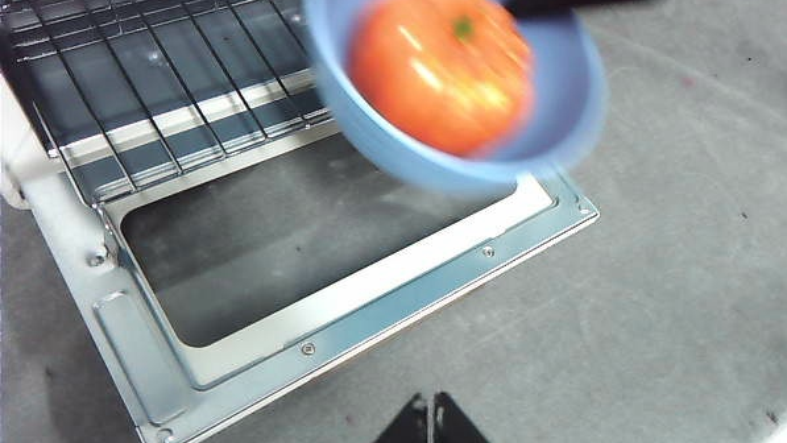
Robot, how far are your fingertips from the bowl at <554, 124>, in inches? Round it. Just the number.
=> 8
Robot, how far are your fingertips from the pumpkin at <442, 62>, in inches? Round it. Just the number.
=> 7
